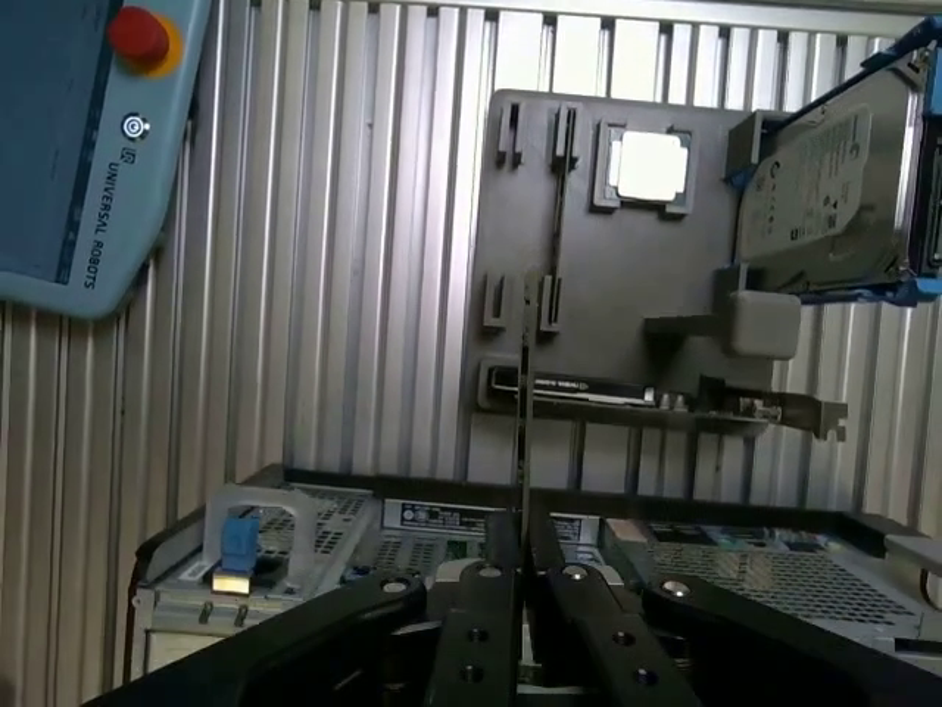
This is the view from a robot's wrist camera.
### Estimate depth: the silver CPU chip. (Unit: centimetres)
37cm

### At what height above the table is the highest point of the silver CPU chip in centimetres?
2cm

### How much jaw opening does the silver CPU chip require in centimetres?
5cm

